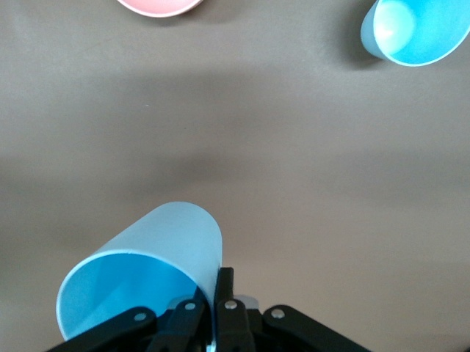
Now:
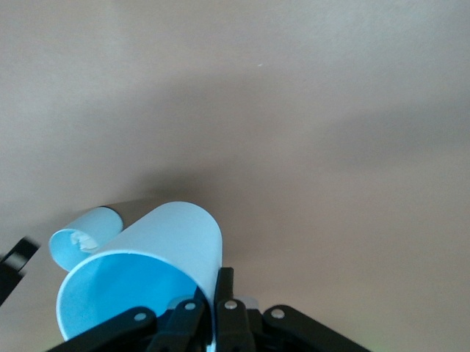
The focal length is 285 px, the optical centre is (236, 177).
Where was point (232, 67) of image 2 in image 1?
[121, 99]
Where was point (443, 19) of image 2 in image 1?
[305, 103]
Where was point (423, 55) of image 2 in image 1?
[287, 129]
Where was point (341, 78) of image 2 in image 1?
[216, 132]
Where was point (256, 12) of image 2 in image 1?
[145, 57]
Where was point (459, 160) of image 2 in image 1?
[313, 227]
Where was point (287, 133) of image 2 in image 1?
[165, 169]
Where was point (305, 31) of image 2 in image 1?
[186, 83]
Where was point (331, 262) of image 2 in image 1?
hidden
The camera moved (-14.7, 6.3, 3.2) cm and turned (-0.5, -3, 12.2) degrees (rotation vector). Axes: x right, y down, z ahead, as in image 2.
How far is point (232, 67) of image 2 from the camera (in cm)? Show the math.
In image 1: (121, 99)
Lens distortion: small
Corrected for the turn = (121, 99) rotated by (0.5, 3, -12.2) degrees = (124, 122)
Disparity in x = 124 - 232 = -108 px
Pixels from centre = 124 - 236 = -112 px
Depth = (focal length * move right - pixels from centre * move ahead) / disparity = (285 * (-14.7) - (-112) * 3.2) / (-108) = (-4189.5 - (-358.4)) / (-108) = -3831.1 / (-108) = 35.5 cm
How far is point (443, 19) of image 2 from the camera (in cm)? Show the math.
In image 1: (305, 103)
Lens distortion: small
Corrected for the turn = (305, 103) rotated by (0.5, 3, -12.2) degrees = (303, 85)
Disparity in x = 303 - 443 = -140 px
Pixels from centre = 303 - 236 = 67 px
Depth = (focal length * move right - pixels from centre * move ahead) / disparity = (285 * (-14.7) - 67 * 3.2) / (-140) = (-4189.5 - 214.4) / (-140) = -4403.9 / (-140) = 31.5 cm
